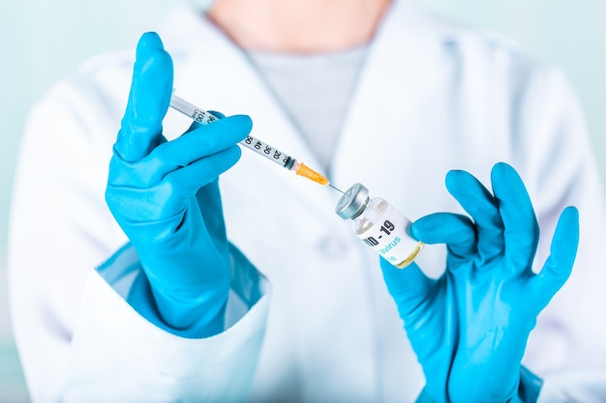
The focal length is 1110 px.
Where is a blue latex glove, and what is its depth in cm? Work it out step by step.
Position in the image: (172, 201)
Edge pixels: (152, 33), (190, 334)
Size in pixels = sqrt((190 - 152)^2 + (334 - 33)^2) = 303 px
Real size: about 17.9 cm
Depth = focal length * real size / size in pixels = 1110 * 17.9 / 303 = 65.6 cm
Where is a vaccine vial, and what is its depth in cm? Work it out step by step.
Position in the image: (379, 225)
Edge pixels: (345, 192), (413, 259)
Size in pixels = sqrt((413 - 345)^2 + (259 - 192)^2) = 95 px
Real size: about 5.6 cm
Depth = focal length * real size / size in pixels = 1110 * 5.6 / 95 = 65.4 cm
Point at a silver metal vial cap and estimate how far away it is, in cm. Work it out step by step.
Position in the image: (352, 202)
Edge pixels: (340, 216), (365, 187)
Size in pixels = sqrt((365 - 340)^2 + (216 - 187)^2) = 38 px
Real size: about 2.2 cm
Depth = focal length * real size / size in pixels = 1110 * 2.2 / 38 = 64.3 cm
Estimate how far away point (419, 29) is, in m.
0.879
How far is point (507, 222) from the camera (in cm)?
65.8
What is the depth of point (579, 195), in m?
0.843
